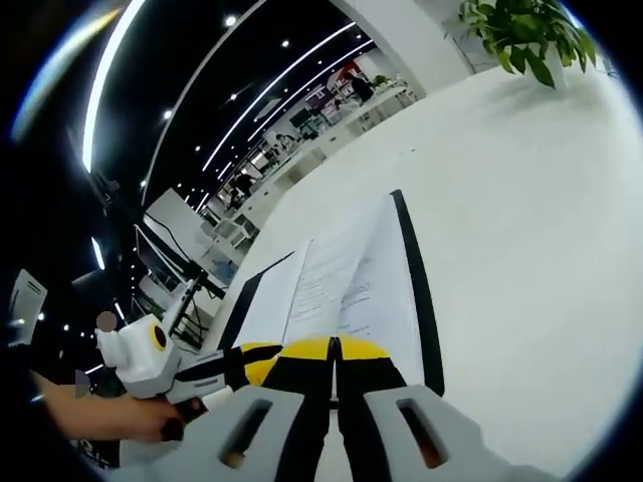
> Is the distance from the camera to the point at (464,272) greater than the distance to the point at (472,199)?
No.
> How far does the point at (245,392) lie from the point of view of this shot? Use a full sentence.
The picture puts the point at (245,392) at a depth of 5.3 centimeters.
> From the camera's point of view, is the point at (360,260) more than 40 centimeters away?
No.
